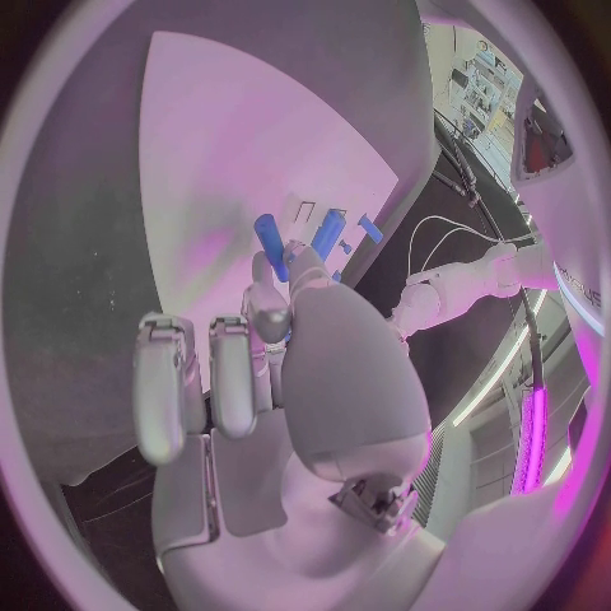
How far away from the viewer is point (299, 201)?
0.150m

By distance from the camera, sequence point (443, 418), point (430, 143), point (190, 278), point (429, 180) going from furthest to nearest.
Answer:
point (443, 418) > point (429, 180) > point (430, 143) > point (190, 278)

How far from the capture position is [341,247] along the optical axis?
297 mm

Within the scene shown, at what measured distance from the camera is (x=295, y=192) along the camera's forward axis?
0.140 metres

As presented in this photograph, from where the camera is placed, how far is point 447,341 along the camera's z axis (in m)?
0.757

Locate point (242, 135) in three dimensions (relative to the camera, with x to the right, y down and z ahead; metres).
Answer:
(-0.033, -0.079, 0.078)

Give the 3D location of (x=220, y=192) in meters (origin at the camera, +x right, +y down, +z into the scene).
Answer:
(-0.050, -0.057, 0.094)

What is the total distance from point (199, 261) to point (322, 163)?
126 millimetres

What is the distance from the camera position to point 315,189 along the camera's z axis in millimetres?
153

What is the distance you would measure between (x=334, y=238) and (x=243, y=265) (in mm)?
99

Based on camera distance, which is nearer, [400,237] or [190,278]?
[190,278]

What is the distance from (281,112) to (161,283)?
125 mm

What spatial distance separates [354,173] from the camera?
177 mm

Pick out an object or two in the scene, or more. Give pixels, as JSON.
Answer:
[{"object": "cylinder", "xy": [269, 243]}]

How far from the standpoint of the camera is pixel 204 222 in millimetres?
99

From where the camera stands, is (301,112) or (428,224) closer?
(301,112)

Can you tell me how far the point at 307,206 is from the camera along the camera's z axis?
145 mm

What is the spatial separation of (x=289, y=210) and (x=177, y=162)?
0.335 ft
